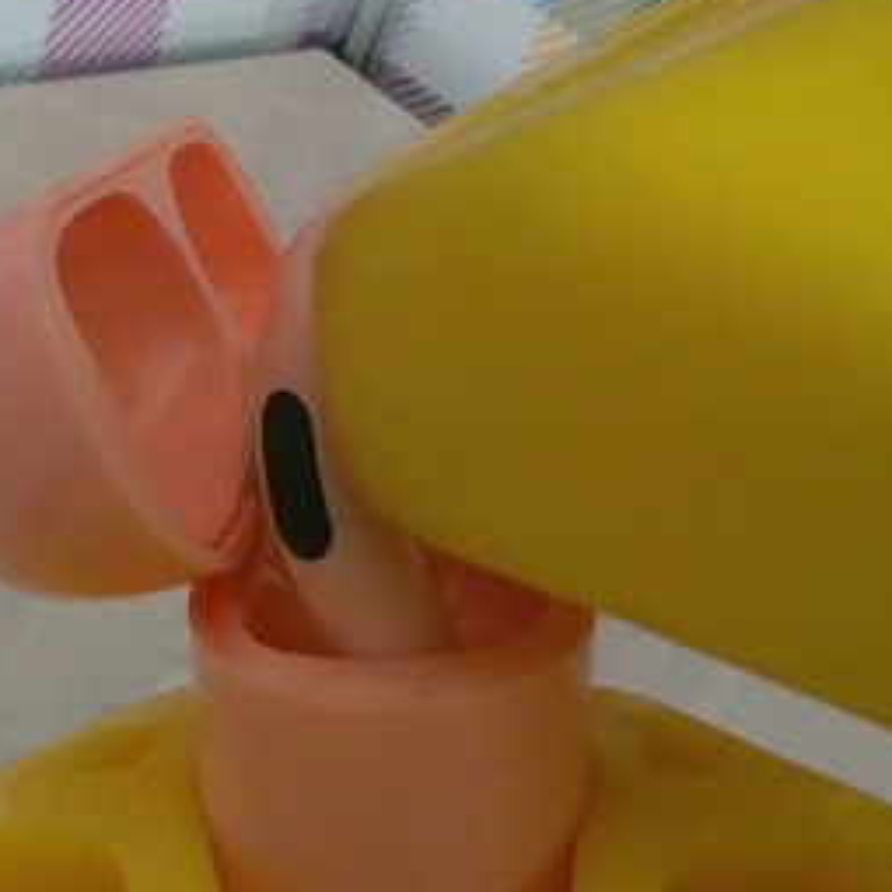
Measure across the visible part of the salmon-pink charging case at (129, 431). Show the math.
Actual size: about 1.9 cm
Edge pixels: (17, 212), (202, 574)
Apparent size = sqrt((202 - 17)^2 + (574 - 212)^2) = 407 px
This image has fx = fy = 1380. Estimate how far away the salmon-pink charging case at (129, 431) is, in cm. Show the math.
Depth = focal length * actual size / apparent size = 1380 * 1.9 / 407 = 6.4 cm
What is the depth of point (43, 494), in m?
0.063
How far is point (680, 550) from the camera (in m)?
0.054
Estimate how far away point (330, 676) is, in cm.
6.4
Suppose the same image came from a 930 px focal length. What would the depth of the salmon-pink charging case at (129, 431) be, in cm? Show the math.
Depth = focal length * actual size / apparent size = 930 * 1.9 / 407 = 4.3 cm
